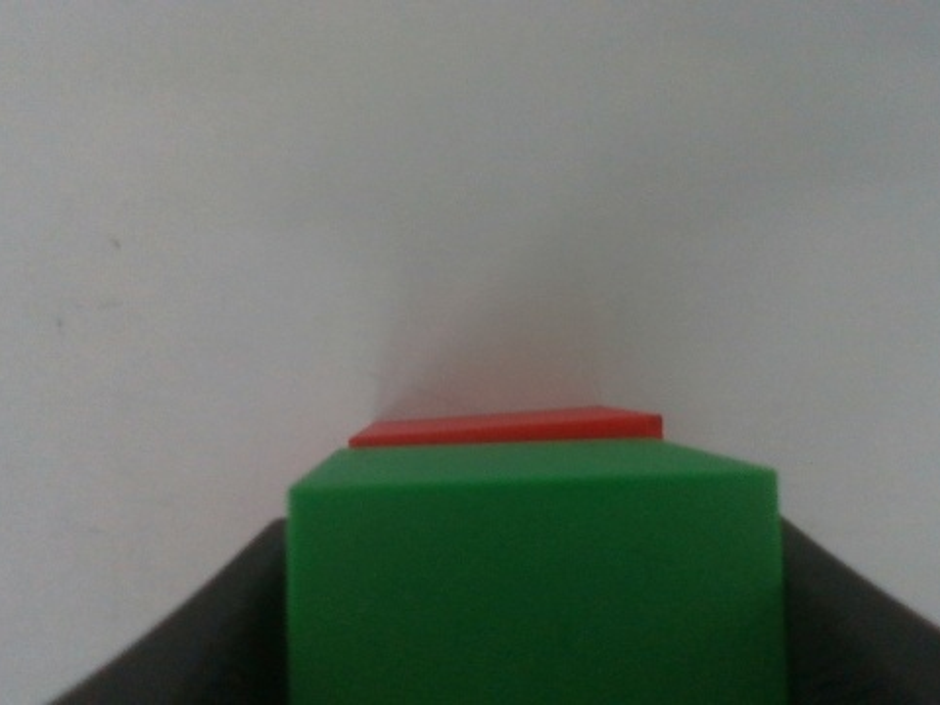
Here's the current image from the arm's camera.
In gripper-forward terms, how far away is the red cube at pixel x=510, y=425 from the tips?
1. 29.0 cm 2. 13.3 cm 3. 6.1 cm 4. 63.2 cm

3

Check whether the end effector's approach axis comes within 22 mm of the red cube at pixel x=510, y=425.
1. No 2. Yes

2

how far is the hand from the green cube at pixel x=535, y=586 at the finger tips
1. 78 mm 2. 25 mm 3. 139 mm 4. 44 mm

2

